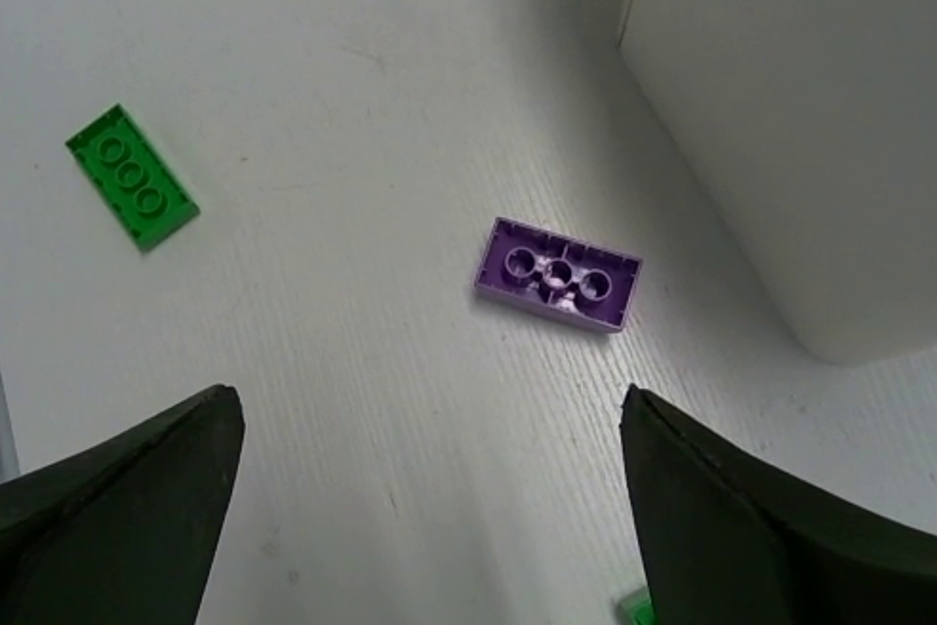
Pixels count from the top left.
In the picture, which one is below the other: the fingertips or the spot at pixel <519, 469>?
The spot at pixel <519, 469>.
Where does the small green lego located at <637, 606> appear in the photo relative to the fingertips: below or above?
Below.
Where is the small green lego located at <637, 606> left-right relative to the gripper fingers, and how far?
Right: 3.0 inches.
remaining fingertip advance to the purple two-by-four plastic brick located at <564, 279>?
5.3 inches.
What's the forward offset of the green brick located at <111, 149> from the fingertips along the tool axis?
7.8 inches.
